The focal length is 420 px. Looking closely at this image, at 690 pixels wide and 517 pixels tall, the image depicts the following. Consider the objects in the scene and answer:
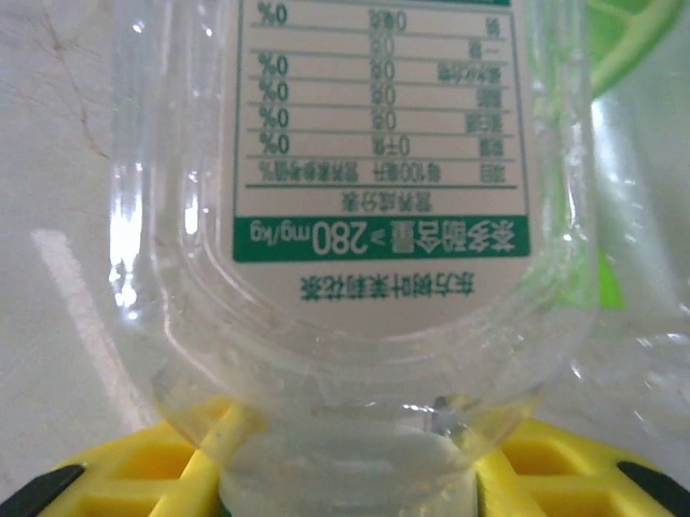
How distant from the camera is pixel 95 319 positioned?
10.9 centimetres

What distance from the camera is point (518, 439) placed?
0.228 feet

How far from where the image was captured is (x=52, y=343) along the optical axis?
4.27 inches

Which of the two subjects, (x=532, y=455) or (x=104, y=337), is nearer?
(x=532, y=455)

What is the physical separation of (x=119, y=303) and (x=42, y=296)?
0.069 feet

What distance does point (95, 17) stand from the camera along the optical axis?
116 millimetres

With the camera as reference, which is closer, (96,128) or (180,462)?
(180,462)

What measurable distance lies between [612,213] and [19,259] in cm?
16.4

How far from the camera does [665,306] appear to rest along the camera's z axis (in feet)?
0.40

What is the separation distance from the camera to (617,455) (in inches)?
2.53

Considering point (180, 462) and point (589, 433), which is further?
point (589, 433)

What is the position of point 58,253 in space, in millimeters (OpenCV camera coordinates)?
(-74, -2, 110)

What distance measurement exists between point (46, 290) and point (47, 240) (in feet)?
0.04

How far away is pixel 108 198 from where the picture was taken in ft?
0.37

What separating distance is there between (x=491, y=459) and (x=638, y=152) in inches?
4.24

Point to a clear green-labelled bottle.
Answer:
(366, 194)

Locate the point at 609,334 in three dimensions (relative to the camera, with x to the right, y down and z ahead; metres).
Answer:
(0.076, 0.021, 0.119)

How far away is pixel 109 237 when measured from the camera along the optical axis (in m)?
0.11
